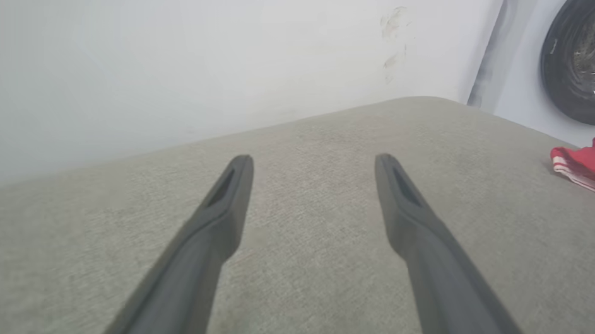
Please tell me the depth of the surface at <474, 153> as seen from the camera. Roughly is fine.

36 cm

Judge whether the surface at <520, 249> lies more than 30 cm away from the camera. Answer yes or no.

No

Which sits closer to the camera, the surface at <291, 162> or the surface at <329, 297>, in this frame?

The surface at <329, 297>

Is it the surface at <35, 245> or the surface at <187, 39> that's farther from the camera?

The surface at <187, 39>

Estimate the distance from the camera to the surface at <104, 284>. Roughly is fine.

19 cm

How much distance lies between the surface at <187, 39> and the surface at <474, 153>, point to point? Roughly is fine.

41 cm

